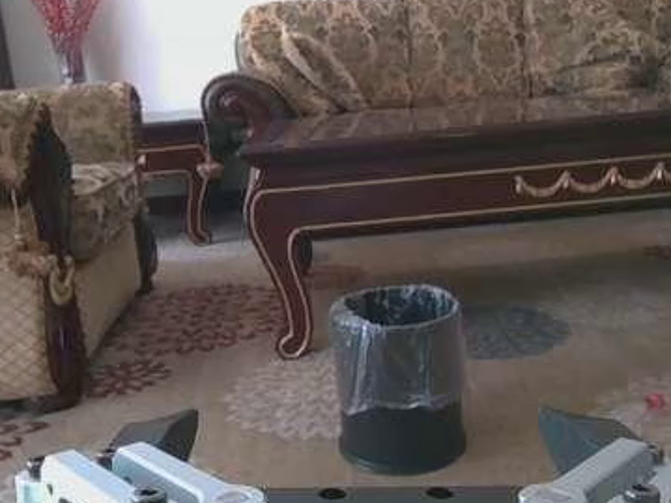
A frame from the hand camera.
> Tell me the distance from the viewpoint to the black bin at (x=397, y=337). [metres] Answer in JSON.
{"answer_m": 1.147}
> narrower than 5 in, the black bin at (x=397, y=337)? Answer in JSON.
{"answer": false}
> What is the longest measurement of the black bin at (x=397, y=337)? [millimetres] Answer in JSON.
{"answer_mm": 336}
